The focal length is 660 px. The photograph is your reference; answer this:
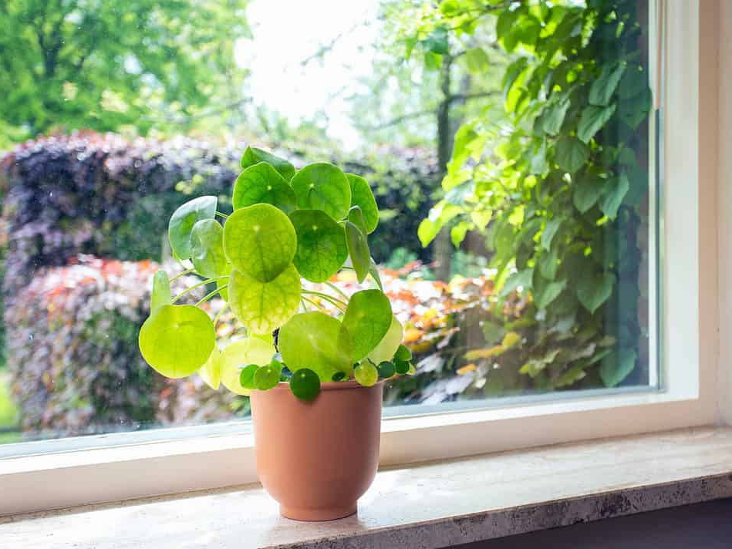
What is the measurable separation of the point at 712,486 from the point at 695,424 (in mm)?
347

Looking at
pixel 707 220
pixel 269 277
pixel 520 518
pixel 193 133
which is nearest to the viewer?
pixel 269 277

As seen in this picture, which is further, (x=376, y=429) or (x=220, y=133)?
(x=220, y=133)

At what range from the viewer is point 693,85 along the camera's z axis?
1.34 metres

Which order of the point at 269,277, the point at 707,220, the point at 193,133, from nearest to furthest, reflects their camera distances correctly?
1. the point at 269,277
2. the point at 193,133
3. the point at 707,220

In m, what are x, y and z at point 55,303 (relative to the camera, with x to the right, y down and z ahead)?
(-0.47, 0.04, 1.01)

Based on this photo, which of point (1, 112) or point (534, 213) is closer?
point (1, 112)

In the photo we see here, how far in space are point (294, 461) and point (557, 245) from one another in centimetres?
87

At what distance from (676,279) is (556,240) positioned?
25 centimetres

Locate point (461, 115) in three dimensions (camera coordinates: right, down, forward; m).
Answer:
(0.20, -0.33, 1.36)

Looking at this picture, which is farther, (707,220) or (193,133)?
(707,220)

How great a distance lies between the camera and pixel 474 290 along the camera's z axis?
4.47ft

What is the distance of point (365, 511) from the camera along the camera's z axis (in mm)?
890

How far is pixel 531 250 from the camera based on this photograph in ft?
4.69

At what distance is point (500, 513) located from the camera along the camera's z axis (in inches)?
35.0

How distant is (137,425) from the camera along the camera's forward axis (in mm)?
1059

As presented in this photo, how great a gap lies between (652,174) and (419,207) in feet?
1.71

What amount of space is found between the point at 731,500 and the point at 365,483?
0.74m

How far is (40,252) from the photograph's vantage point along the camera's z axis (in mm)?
1000

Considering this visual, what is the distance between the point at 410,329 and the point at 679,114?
0.71 meters

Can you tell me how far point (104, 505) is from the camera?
0.94 m

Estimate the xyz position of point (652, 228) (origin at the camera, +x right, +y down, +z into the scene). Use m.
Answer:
(0.62, -0.10, 1.42)

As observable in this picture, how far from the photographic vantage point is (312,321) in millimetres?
795
